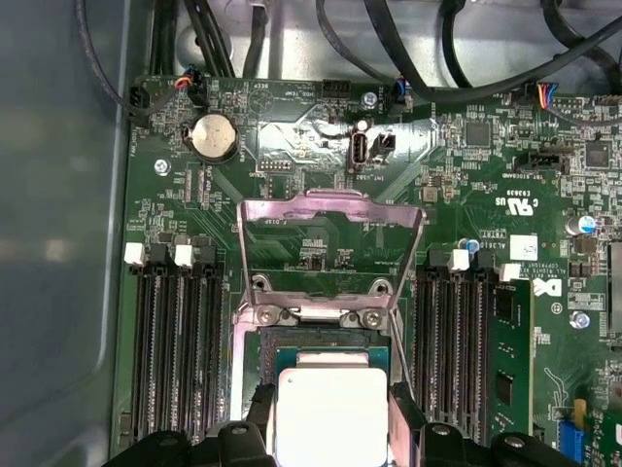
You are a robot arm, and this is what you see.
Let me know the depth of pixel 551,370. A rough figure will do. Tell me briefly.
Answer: Estimated at 177 mm.
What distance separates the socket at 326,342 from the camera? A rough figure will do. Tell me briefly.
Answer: 160 mm, roughly.
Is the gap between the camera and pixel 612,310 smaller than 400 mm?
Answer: Yes.
